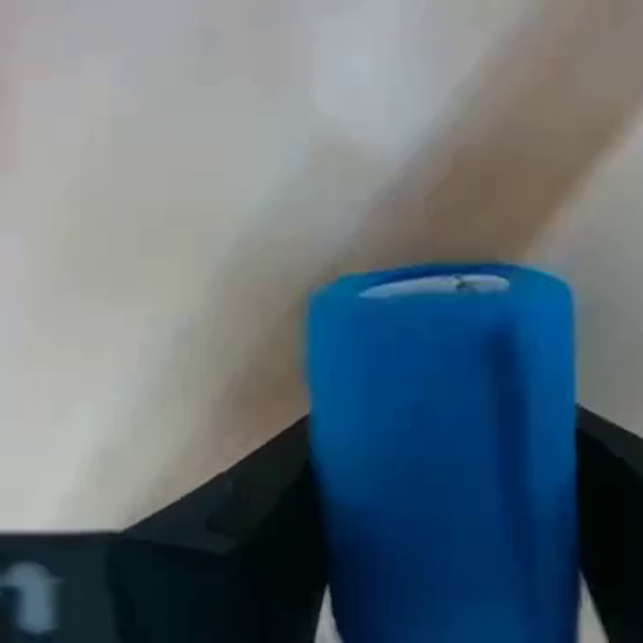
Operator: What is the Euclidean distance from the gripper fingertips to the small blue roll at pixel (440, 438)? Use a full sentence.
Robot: The gap from the gripper tips to the small blue roll at pixel (440, 438) is around 3.4 cm.
